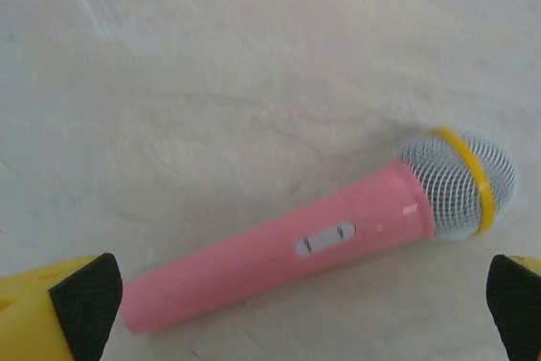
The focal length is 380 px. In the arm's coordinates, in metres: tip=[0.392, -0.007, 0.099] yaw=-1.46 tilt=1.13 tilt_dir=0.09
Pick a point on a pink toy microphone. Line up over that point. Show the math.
Pink toy microphone: at (286, 248)
Going straight down, the gripper lands at: (294, 340)
Gap right in the image ≈ -0.005 m
Gap up in the image ≈ 0.029 m
Image right, in the arm's axes = (cos(yaw), sin(yaw)) = (cos(-1.46), sin(-1.46)) = (0.111, -0.994)
Image up, in the arm's axes = (-sin(yaw), cos(yaw)) = (0.994, 0.111)
Move = gap right × image right + gap up × image up = -0.005 × (0.111, -0.994) + 0.029 × (0.994, 0.111) = (0.028, 0.008) m
New position = tip + move = (0.392, -0.007) + (0.028, 0.008) = (0.420, 0.001) m
Length of the move = √(0.028² + 0.008²) = 0.029 m
Already lined up (within 0.02 m)? 0.029 ≥ 0.02, so no
